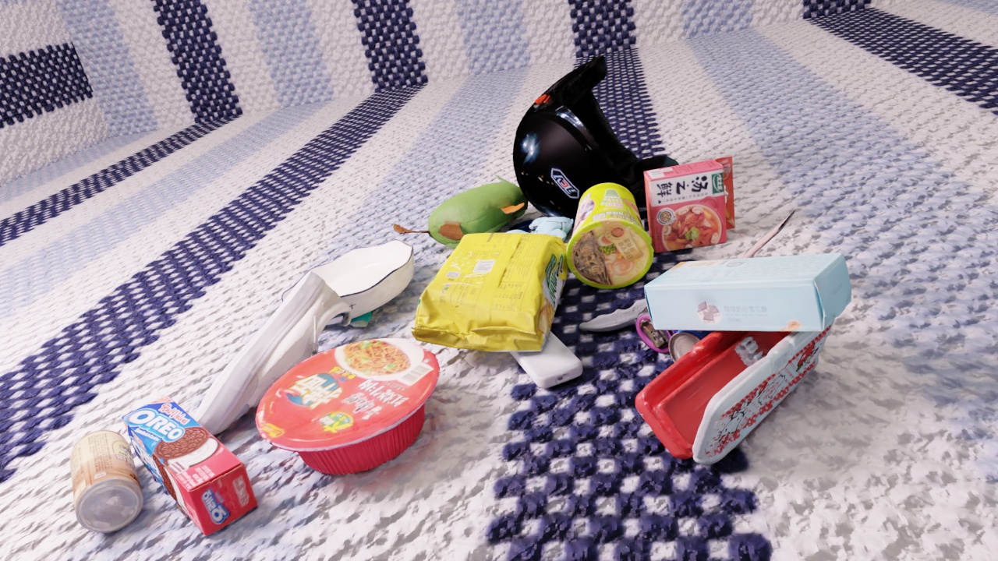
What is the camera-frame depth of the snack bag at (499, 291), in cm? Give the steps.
Edges: (422, 292), (562, 291)
Actual size across the view ≈ 17.4 cm
Apparent size = √((562 - 422)² + (292 - 291)²) = 140 px
Focal length ≈ 720 px
Distance from the camera = focal length × actual size / apparent size = 720 × 17.4 / 140 = 89.5 cm
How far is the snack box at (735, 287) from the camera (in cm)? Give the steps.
Edges: (645, 291), (851, 291)
Actual size across the view ≈ 19.7 cm
Apparent size = 851 - 645 = 206 px
Distance from the camera = focal length × actual size / apparent size = 720 × 19.7 / 206 = 68.9 cm
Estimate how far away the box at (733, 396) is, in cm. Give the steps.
Edges: (680, 459), (828, 327)
Actual size across the view ≈ 18.1 cm
Apparent size = √((828 - 680)² + (459 - 327)²) = 198 px
Distance from the camera = focal length × actual size / apparent size = 720 × 18.1 / 198 = 65.8 cm
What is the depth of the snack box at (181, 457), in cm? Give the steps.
Edges: (142, 406), (240, 517)
Actual size across the view ≈ 15.2 cm
Apparent size = √((240 - 142)² + (517 - 406)²) = 148 px
Distance from the camera = focal length × actual size / apparent size = 720 × 15.2 / 148 = 73.9 cm
